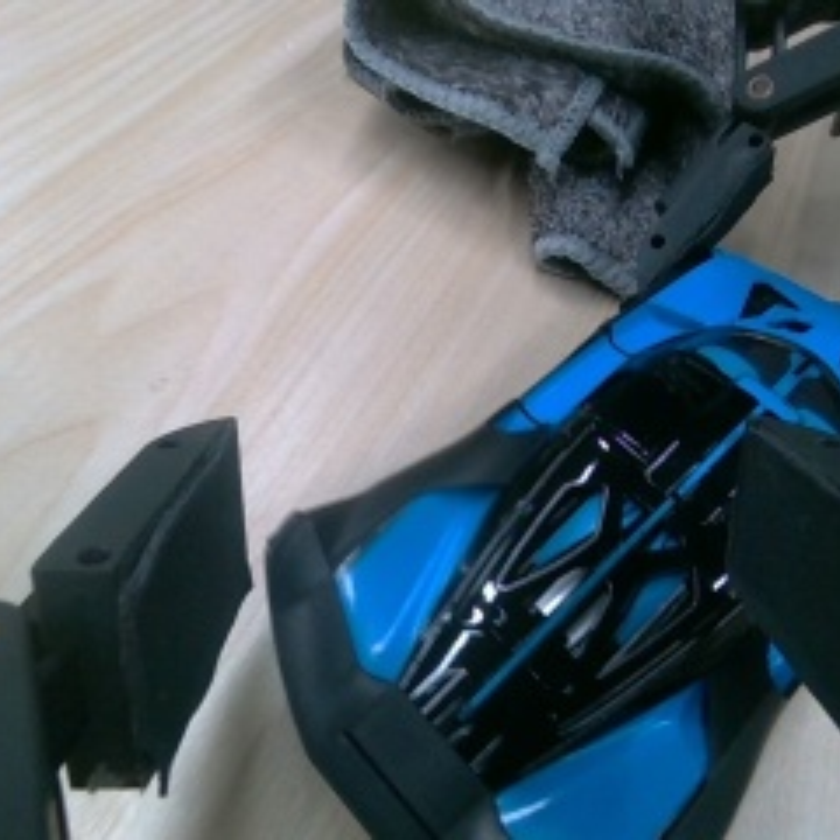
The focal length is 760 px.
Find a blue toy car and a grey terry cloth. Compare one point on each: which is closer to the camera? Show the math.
Blue toy car: pixel (540, 680), depth ≈ 9.1 cm
Grey terry cloth: pixel (586, 78), depth ≈ 17.5 cm
Comparison: 9.1 < 17.5
Answer: blue toy car
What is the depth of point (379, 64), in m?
0.19
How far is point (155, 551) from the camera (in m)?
0.07
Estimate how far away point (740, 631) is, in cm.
9.6
